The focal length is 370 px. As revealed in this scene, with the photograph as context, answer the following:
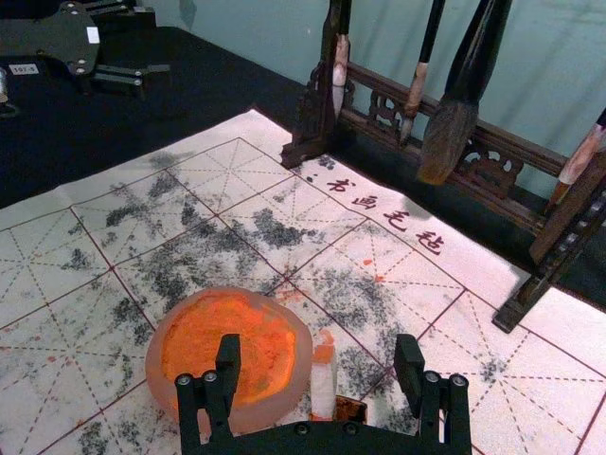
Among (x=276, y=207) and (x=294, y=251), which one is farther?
(x=276, y=207)

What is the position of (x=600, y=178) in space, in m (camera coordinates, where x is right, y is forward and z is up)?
(0.175, 0.215, 0.029)

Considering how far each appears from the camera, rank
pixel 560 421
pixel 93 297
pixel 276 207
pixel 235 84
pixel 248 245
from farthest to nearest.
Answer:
pixel 235 84
pixel 276 207
pixel 248 245
pixel 93 297
pixel 560 421

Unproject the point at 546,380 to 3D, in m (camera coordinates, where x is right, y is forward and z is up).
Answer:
(0.157, 0.235, -0.097)

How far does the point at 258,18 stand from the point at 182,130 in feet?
0.806

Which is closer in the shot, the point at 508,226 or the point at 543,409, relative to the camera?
the point at 543,409

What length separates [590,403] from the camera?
0.225m

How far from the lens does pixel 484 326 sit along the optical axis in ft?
0.867

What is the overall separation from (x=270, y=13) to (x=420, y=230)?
0.410 meters

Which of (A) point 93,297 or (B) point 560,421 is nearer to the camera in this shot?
(B) point 560,421

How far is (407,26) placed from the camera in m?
0.400

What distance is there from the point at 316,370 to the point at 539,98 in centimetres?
32.8

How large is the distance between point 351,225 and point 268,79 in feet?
1.106

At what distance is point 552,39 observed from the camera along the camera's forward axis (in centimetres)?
31.3

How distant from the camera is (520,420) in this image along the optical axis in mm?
218

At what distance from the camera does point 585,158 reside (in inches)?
8.31

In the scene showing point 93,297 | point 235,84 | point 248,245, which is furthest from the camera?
point 235,84

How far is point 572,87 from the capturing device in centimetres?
31.7

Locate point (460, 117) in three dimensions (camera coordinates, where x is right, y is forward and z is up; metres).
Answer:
(0.106, 0.246, 0.073)

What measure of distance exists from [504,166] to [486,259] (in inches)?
3.25

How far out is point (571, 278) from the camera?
29.4 centimetres

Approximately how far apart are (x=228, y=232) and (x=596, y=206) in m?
0.262

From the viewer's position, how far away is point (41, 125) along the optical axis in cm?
45.5
